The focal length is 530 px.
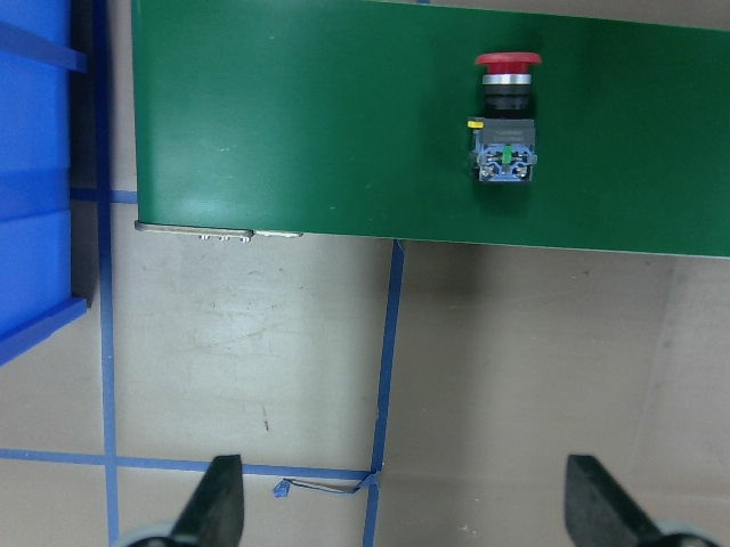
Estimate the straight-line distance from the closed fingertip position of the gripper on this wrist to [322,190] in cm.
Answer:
23.3

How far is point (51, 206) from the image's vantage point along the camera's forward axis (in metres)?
0.391

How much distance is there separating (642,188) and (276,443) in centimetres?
36.3

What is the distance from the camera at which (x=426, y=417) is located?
47.6cm

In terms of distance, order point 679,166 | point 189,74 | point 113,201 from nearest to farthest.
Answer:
point 189,74 → point 679,166 → point 113,201

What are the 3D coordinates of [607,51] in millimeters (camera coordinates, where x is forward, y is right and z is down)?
(345, 156, -147)

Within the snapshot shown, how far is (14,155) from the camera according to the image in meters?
0.336

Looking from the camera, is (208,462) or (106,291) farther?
(208,462)

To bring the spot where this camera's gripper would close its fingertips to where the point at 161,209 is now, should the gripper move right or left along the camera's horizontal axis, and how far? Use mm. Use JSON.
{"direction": "left", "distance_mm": 152}

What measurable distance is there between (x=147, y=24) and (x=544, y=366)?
15.84 inches

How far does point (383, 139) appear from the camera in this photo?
0.353 meters

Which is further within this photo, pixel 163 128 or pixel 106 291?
pixel 106 291

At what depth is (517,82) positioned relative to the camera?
1.114 ft

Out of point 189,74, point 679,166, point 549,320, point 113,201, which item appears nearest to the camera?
point 189,74

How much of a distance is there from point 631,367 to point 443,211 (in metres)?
0.246

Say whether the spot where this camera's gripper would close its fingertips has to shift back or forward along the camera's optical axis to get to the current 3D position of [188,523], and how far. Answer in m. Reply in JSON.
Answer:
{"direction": "back", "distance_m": 0.049}

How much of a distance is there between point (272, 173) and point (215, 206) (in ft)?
0.148

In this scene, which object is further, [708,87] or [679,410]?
[679,410]

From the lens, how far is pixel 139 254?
435 mm

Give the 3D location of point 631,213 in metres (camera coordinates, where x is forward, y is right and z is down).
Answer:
(0.368, 0.183, -0.043)

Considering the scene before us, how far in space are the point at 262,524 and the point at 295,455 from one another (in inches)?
3.14

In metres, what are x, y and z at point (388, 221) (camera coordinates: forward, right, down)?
(0.364, 0.014, -0.037)

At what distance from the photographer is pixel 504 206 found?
14.35 inches

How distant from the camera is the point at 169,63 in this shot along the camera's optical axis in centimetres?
33.7

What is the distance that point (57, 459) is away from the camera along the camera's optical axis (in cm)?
47.5

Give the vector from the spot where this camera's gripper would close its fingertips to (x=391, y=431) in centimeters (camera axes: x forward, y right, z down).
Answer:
(31.8, 0.9, 8.3)

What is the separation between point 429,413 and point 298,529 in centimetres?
16.9
